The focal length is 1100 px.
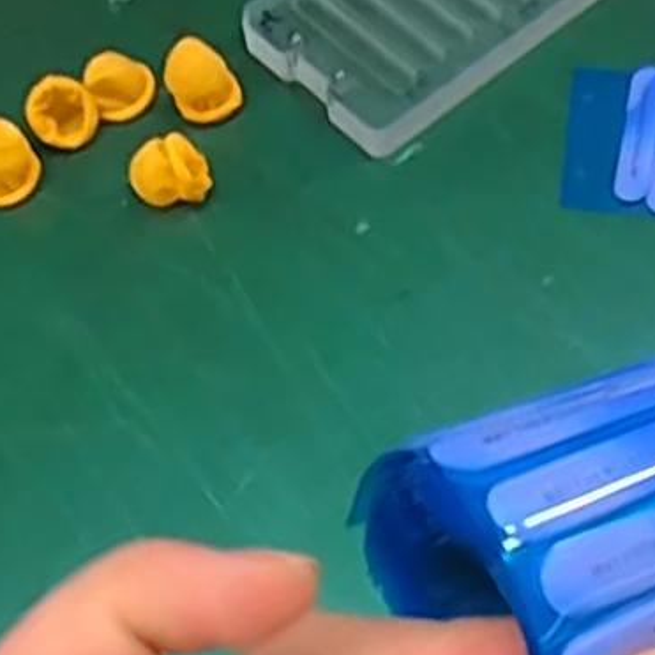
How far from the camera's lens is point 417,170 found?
0.336 metres

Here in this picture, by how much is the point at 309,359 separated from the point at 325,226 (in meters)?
0.045

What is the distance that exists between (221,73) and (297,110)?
0.025m

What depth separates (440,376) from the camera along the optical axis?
299 millimetres

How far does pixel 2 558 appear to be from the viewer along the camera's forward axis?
286 millimetres

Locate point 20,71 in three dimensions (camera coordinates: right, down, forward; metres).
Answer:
(-0.097, -0.081, 0.371)

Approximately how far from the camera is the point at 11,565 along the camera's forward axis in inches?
11.22

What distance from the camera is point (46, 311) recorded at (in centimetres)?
32.0

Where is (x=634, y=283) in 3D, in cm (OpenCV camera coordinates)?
(8.7, -1.3, 30.8)

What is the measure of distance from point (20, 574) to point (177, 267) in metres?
0.096

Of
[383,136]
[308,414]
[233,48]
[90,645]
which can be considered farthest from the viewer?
[233,48]

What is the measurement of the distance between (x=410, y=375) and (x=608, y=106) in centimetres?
11.1

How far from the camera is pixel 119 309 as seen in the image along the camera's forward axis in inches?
12.50

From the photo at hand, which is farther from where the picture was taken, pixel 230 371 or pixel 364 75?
pixel 364 75

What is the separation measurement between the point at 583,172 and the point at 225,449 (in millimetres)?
135

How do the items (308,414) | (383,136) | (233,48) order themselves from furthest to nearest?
1. (233,48)
2. (383,136)
3. (308,414)

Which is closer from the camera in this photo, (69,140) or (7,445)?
(7,445)

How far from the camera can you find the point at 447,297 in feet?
1.023

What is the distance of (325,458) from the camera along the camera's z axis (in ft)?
0.944

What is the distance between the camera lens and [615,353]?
0.297 metres

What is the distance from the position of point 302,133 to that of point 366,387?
9.3 centimetres

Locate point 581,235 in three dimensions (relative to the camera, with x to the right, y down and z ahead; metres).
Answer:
(0.074, -0.027, 0.318)

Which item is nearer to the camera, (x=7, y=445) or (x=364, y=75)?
(x=7, y=445)
